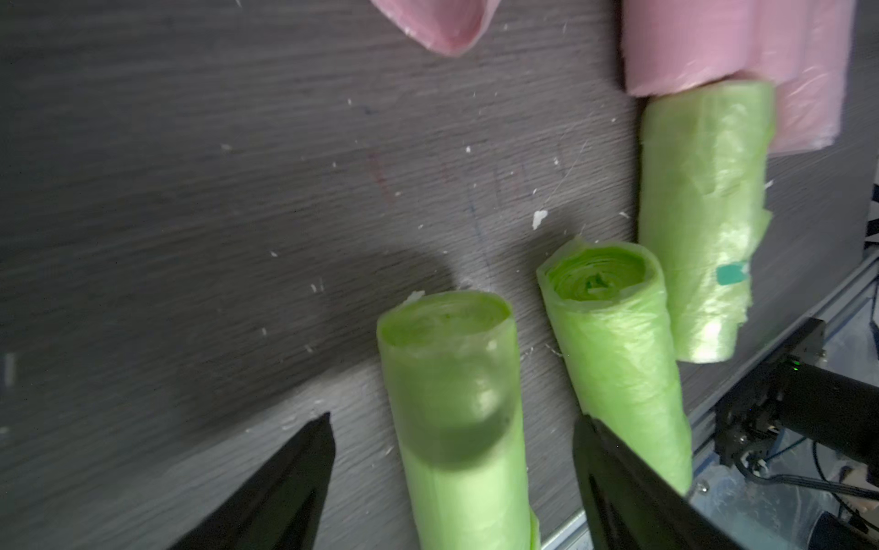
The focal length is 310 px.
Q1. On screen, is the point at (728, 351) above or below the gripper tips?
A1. above

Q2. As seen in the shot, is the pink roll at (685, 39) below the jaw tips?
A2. no

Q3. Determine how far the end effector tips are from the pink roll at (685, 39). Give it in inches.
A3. 7.0

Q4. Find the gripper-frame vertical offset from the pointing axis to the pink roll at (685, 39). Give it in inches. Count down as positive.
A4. -4.3

